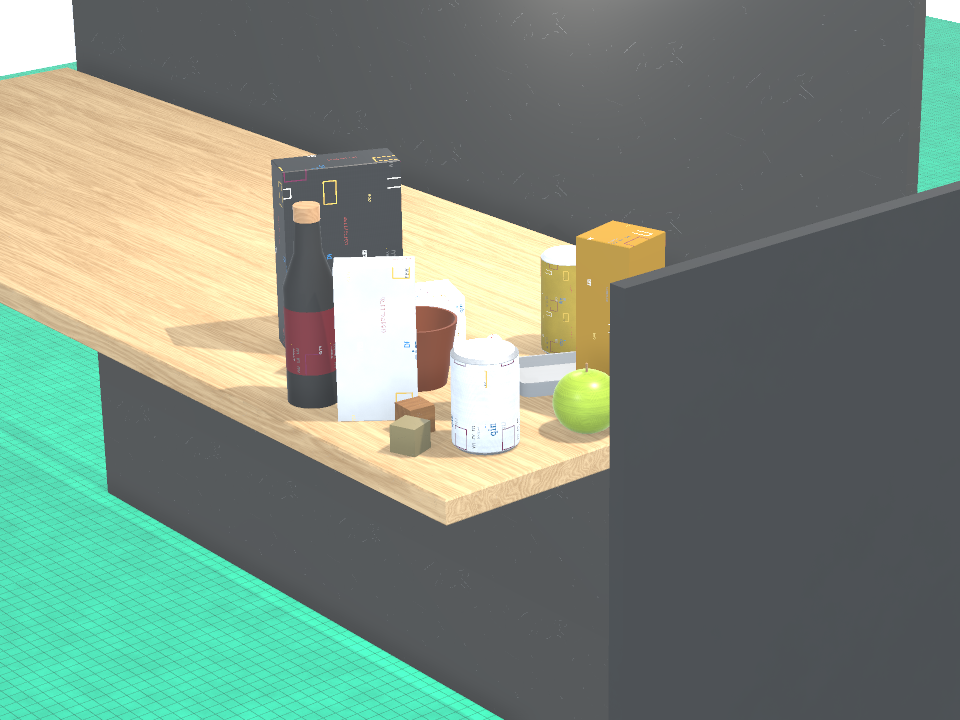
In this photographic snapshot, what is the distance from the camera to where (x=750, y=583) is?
2.526 meters

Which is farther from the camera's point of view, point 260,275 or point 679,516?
point 260,275

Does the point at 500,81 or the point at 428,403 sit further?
the point at 500,81

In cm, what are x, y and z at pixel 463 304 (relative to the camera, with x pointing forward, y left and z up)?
(297.2, 1.9, 6.5)

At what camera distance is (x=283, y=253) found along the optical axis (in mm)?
2988

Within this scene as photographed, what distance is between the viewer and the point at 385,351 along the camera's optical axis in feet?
9.177

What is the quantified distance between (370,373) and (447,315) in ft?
0.548

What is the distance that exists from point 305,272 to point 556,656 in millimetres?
1074

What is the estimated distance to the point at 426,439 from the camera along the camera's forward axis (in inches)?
107.94

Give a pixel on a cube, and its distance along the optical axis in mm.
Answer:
(410, 436), 2721 mm

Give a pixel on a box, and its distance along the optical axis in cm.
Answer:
(374, 335), 279.0 cm

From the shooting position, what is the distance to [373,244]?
3.006m

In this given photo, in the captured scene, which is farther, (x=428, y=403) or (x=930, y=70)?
(x=930, y=70)

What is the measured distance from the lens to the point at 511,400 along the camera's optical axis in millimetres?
2717

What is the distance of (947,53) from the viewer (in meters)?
7.660

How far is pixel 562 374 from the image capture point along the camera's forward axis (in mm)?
2944

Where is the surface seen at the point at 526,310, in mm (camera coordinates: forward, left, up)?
(3161, -58, 62)

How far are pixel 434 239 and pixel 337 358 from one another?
66.2 centimetres

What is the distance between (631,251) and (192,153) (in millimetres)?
1267
